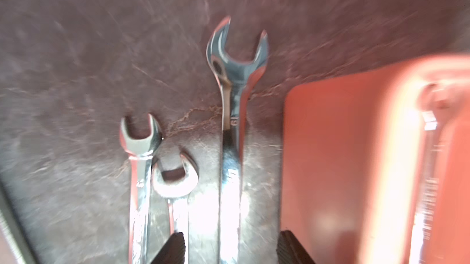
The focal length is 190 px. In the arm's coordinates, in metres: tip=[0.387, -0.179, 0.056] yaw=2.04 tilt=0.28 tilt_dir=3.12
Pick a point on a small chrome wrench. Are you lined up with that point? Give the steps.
Small chrome wrench: pixel (140, 148)
Going straight down, the gripper lands at: (222, 190)
Gap right in the image ≈ -0.053 m
Gap up in the image ≈ 0.032 m
Image right, in the arm's axes = (cos(yaw), sin(yaw)) = (cos(2.04), sin(2.04)) = (-0.452, 0.892)
Image up, in the arm's axes = (-sin(yaw), cos(yaw)) = (-0.892, -0.452)
Move = gap right * image right + gap up * image up = -0.053 * (-0.452, 0.892) + 0.032 * (-0.892, -0.452) = (-0.005, -0.062) m
New position = tip + move = (0.387, -0.179) + (-0.005, -0.062) = (0.382, -0.241) m
Distance to move = sqrt((-0.005)^2 + (-0.062)^2) = 0.062 m
Lined up (within 0.02 m)? 0.062 >= 0.02, so no
